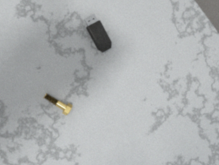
[INFO] Euclidean the bolt located at (59, 104)–the plug located at (98, 33): 96 mm
[INFO] camera range to the plug located at (98, 33): 353 mm
[INFO] distance camera to pixel (3, 111): 337 mm
[INFO] pixel (190, 103) depth from viewpoint: 392 mm
[INFO] lens-to-bolt located at (59, 104) distance: 341 mm
[INFO] pixel (162, 119) z-depth: 383 mm
[INFO] true distance pixel (3, 111) to pixel (64, 45): 103 mm
[INFO] pixel (64, 45) distance to camera: 351 mm
